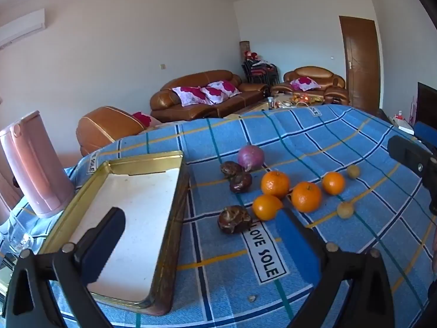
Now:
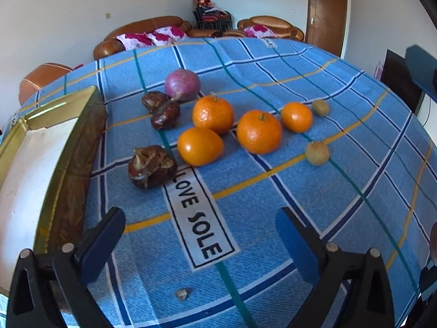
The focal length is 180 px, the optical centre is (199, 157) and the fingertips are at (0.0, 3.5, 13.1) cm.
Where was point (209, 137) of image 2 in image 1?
[274, 201]
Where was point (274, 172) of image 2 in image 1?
[314, 224]
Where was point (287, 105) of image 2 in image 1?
[327, 174]
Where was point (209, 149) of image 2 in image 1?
[273, 210]
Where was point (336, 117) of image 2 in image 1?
[365, 177]
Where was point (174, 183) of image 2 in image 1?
[249, 231]
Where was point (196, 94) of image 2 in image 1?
[261, 165]
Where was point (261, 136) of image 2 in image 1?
[307, 201]
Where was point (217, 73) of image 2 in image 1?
[275, 145]
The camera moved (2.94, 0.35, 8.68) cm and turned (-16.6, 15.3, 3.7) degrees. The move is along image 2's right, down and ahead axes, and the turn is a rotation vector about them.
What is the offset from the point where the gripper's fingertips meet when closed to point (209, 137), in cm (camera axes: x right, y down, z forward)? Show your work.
Same point in image 1: (274, 201)
Lens distortion: too large to triangulate
Depth by eye: about 15.9 cm
Right of the camera = (x - centre x) * depth / focal length = (209 - 199) * 15.9 / 180 = 0.9 cm
Down from the camera = (y - centre y) * depth / focal length = (137 - 157) * 15.9 / 180 = -1.8 cm
From the fingertips = (right, down, depth) - fingertips = (0.9, -1.8, 15.9) - (0.0, 3.5, 13.1) = (0.9, -5.3, 2.8) cm
Would the fingertips close on that exact spot? no
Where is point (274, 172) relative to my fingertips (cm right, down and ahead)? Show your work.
Same point in image 1: (314, 224)
Lens distortion: too large to triangulate
Depth by eye: about 15.9 cm
Right of the camera: about 7.0 cm
Down from the camera: about 1.4 cm
From the fingertips = (right, down, depth) - fingertips = (7.0, 1.4, 15.9) - (0.0, 3.5, 13.1) = (7.0, -2.1, 2.8) cm
Would the fingertips close on that exact spot? no
